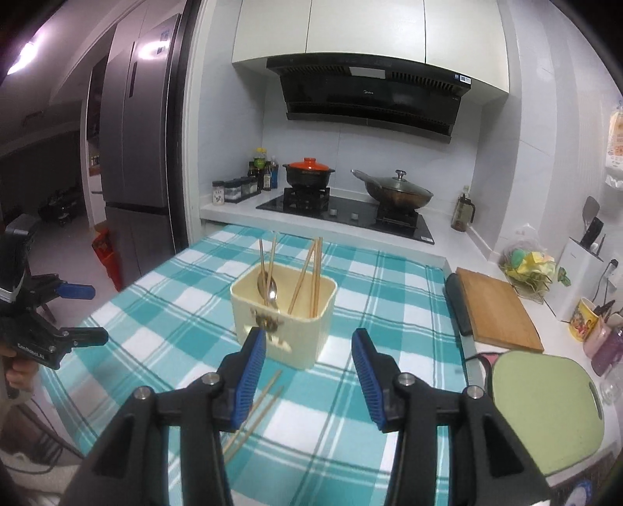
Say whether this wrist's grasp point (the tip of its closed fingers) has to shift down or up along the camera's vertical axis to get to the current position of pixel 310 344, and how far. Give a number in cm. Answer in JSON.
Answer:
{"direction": "down", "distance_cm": 8.1}

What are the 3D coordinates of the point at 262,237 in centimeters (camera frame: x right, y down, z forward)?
(-16.3, -11.7, 85.8)

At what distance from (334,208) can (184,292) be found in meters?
0.752

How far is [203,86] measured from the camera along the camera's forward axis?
0.703m

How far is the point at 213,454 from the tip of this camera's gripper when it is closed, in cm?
8.9

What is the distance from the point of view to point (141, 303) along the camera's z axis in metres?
0.487

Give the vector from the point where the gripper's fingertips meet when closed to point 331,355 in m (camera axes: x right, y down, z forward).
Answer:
(0.043, 0.125, 0.298)

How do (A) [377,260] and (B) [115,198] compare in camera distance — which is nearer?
(A) [377,260]

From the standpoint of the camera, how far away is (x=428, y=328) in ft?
1.640

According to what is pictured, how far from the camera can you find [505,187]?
25.11 inches

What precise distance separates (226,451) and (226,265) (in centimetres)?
52.0

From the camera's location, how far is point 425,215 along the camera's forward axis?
117.0 centimetres

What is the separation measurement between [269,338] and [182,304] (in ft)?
0.880

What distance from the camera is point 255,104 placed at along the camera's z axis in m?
1.098

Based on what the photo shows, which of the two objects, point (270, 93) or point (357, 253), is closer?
point (357, 253)

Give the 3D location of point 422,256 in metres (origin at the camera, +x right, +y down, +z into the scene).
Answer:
(0.393, -0.044, 0.753)

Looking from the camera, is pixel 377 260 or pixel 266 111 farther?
pixel 266 111

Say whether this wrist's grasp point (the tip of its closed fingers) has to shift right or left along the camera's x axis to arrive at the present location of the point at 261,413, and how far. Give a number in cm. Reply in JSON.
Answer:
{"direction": "left", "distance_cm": 7.0}

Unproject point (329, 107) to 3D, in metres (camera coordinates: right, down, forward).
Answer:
(0.115, -0.824, 1.013)

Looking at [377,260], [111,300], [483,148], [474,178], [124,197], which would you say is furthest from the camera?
[124,197]

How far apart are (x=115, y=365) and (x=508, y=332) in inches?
31.88

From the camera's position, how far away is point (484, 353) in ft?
1.111

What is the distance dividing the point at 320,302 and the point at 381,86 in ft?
3.325

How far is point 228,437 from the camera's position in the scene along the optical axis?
0.875 ft

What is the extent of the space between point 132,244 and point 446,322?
163.0 centimetres

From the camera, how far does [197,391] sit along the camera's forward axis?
6.7cm

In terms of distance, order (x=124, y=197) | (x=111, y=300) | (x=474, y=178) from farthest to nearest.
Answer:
1. (x=124, y=197)
2. (x=474, y=178)
3. (x=111, y=300)
